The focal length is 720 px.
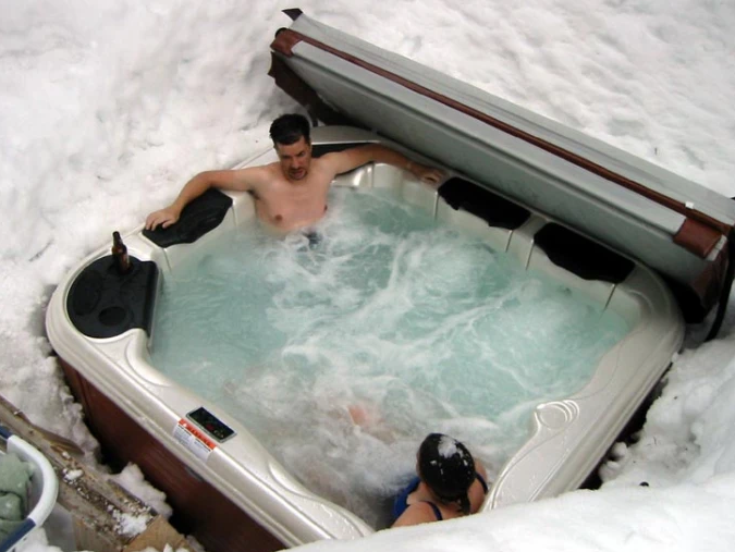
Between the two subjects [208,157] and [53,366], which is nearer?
[53,366]

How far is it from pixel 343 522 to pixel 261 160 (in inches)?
59.8

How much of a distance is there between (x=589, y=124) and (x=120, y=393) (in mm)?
2049

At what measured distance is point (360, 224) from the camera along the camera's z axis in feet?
9.34

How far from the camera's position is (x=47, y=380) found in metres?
2.29

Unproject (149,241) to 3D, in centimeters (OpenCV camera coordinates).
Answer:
(-75, -12, 248)

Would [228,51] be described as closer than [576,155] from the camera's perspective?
No

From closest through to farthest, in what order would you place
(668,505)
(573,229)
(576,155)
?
(668,505) → (576,155) → (573,229)

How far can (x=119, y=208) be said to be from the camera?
2.63 meters

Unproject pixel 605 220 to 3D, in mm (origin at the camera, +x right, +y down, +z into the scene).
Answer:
(713, -166, 2149)

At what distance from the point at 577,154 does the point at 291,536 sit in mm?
1325

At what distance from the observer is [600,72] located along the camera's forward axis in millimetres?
2931

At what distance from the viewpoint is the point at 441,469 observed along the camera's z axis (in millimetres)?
1703

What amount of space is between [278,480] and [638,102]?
205 cm

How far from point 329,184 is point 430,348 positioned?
2.55ft

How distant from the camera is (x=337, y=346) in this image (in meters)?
2.45

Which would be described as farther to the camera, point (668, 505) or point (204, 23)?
point (204, 23)

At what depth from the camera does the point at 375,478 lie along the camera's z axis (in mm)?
2078

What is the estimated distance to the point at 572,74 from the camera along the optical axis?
2965mm

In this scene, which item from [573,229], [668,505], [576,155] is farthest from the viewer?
[573,229]

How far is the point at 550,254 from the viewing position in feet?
8.18

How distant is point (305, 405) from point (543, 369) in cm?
78

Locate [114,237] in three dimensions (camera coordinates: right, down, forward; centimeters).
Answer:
(-81, -12, 230)
